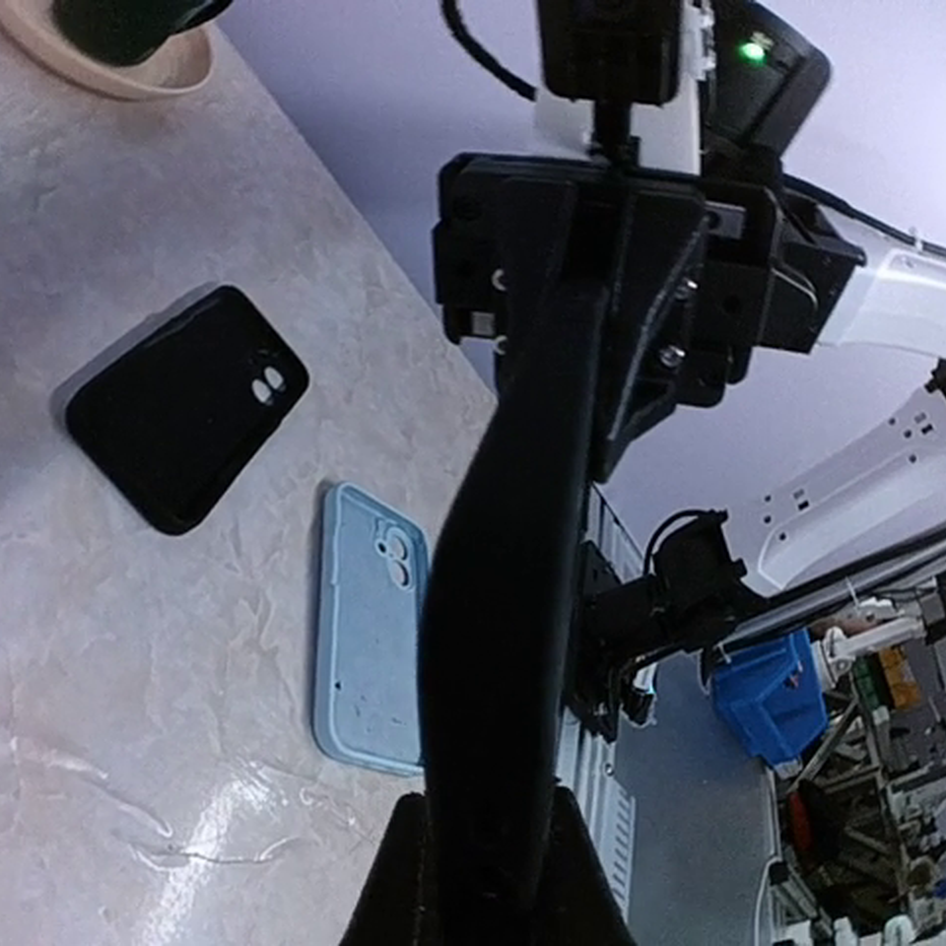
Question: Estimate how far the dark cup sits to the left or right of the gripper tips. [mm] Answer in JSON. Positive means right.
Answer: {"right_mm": -211}

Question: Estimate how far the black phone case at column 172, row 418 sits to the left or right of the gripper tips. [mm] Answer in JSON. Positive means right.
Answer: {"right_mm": -134}

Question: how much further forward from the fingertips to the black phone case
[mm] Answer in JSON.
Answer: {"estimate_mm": 214}

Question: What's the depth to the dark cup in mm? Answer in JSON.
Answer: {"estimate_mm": 319}

